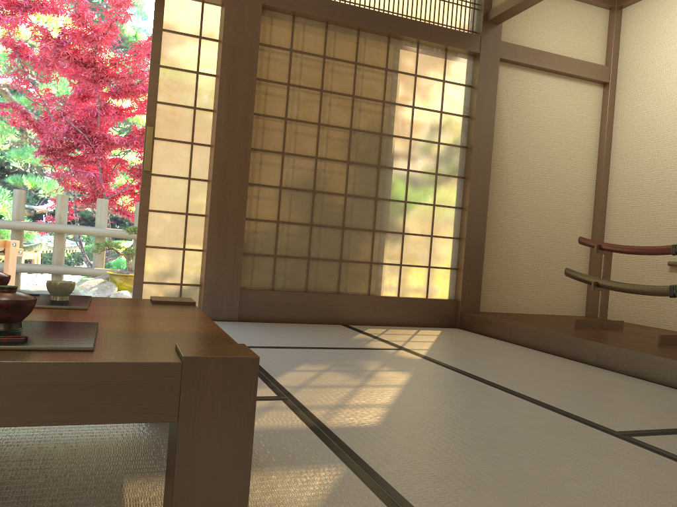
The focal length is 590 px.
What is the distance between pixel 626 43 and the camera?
16.9ft

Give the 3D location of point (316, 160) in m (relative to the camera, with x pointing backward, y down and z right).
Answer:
(-4.34, -0.69, -0.16)

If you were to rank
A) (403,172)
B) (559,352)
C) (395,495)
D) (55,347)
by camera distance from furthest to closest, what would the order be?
1. (403,172)
2. (559,352)
3. (395,495)
4. (55,347)

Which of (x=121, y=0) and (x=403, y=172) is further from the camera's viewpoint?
(x=121, y=0)

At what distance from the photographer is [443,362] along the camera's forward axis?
3.10 metres

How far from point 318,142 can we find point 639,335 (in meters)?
2.62

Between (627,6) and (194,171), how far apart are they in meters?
4.04

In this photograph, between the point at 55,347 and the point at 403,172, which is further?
the point at 403,172

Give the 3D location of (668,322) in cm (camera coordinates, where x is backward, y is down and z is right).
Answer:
(-456, 54, 257)

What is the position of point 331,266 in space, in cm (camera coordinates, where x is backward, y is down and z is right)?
(-442, 10, -5)

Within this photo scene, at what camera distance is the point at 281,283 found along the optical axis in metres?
4.28

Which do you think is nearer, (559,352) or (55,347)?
(55,347)

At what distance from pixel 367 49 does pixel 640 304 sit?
9.92 ft

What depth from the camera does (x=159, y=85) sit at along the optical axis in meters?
4.05

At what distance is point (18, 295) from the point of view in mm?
1080

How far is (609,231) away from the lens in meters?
5.18

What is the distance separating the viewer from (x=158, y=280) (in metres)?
4.08

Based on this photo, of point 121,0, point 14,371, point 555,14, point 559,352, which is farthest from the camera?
point 121,0

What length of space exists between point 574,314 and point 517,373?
8.50 feet

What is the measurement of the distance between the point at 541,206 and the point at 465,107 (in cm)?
111

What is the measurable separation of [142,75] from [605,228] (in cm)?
489

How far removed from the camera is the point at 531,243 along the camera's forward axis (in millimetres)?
5041

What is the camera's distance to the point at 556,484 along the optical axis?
1.47 m
